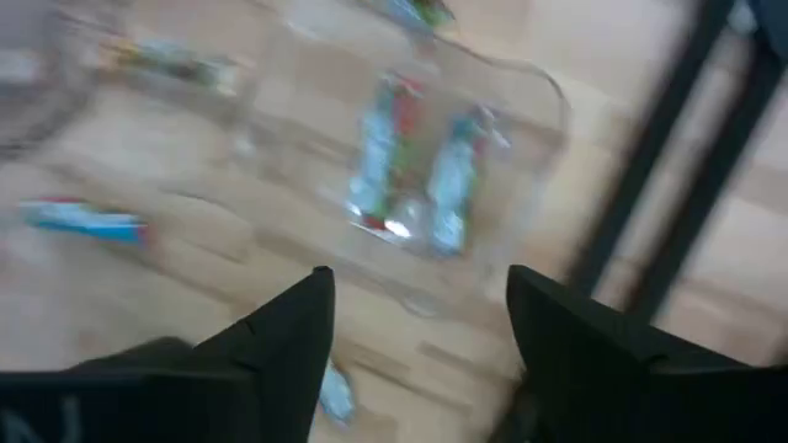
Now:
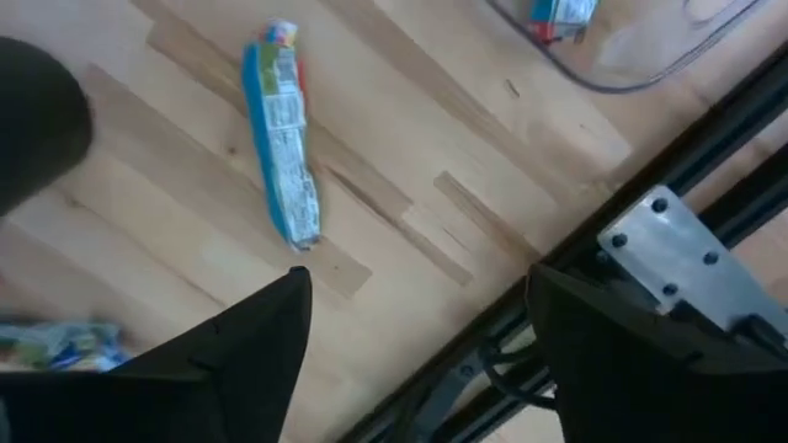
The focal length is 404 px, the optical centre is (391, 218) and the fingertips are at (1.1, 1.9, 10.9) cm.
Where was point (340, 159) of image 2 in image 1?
[362, 354]
